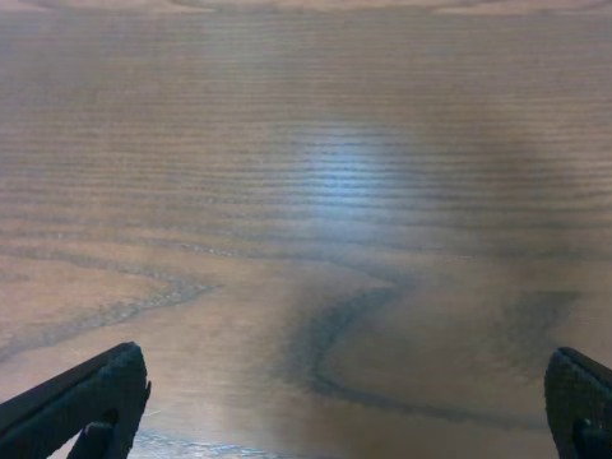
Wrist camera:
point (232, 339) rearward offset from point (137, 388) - 3.1 in
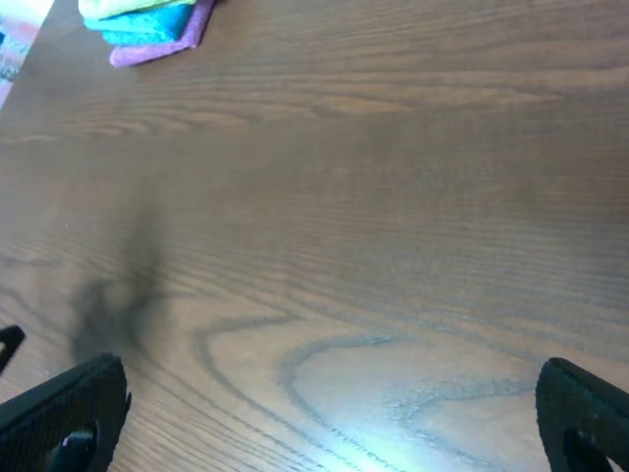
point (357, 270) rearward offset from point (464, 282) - 1.7 in
